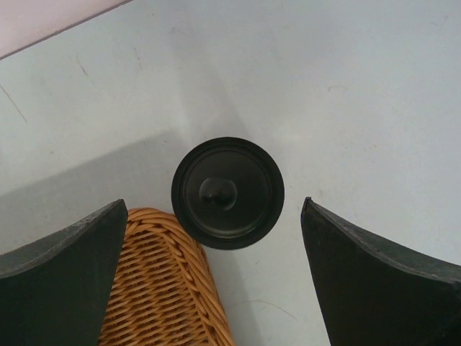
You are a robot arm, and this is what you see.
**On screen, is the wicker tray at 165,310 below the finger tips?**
yes

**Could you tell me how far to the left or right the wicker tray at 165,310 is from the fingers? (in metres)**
0.042 metres to the left

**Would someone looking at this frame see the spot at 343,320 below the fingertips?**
yes

